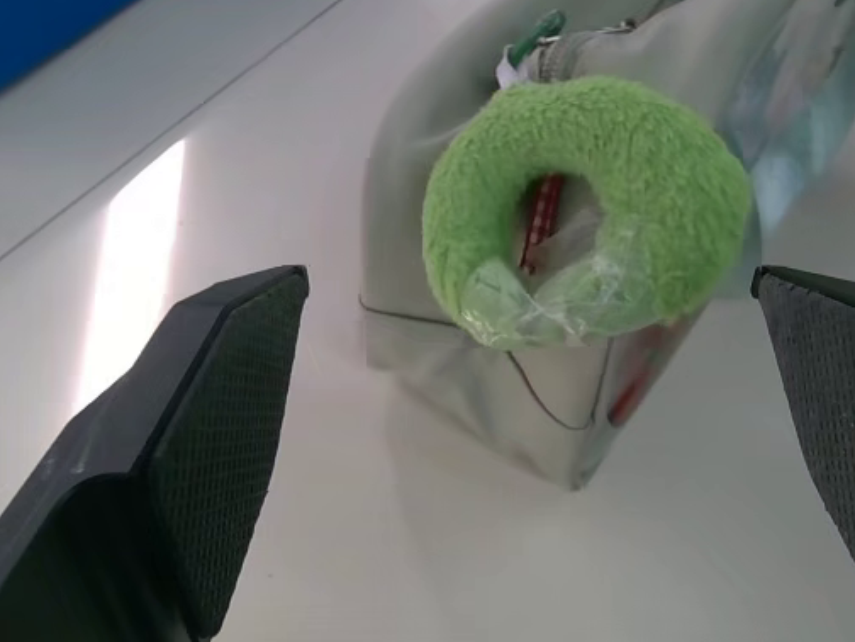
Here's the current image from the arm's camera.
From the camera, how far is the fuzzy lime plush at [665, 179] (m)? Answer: 0.12
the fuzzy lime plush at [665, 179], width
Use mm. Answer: 70
